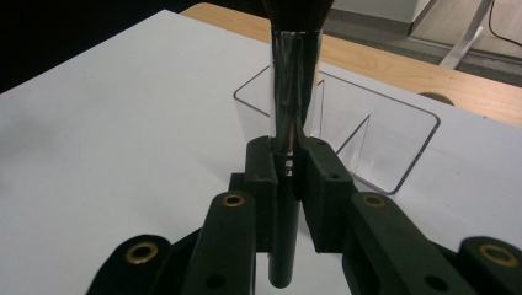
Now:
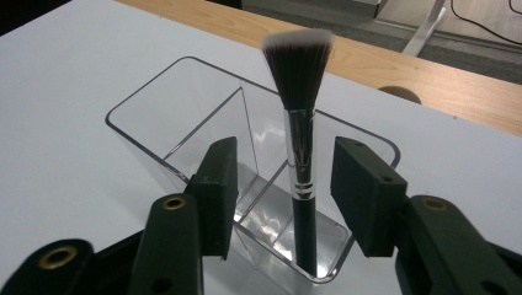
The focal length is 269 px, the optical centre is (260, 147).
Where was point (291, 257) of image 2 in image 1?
hidden
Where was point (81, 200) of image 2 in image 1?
[179, 167]
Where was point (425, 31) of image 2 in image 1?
[460, 49]
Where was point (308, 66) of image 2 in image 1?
moved
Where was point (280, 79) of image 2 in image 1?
moved
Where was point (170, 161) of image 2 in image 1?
hidden
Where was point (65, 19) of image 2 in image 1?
[148, 30]
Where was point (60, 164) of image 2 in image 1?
[159, 140]
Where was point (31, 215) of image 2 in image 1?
[142, 175]
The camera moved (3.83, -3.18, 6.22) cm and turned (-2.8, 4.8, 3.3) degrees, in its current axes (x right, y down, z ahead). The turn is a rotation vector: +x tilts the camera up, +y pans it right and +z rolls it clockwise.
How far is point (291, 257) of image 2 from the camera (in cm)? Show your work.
Same point in image 1: hidden, so can't triangulate
Depth ≈ 17.9 cm
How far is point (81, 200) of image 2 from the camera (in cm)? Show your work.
Same point in image 1: (179, 167)
Lens distortion: small
With the camera's turn undone = (179, 167) rotated by (2.8, -4.8, -3.3) degrees = (155, 160)
Parallax in x = 155 - 81 = 74 px
Pixels from centre = 155 - 260 = -105 px
Depth = (focal length × move right - pixels from centre × move ahead) / parallax = (269 × 3.83 - (-105) × 6.22) / 74 = (1030.27 - (-653.1)) / 74 = 1683.37 / 74 = 22.7 cm
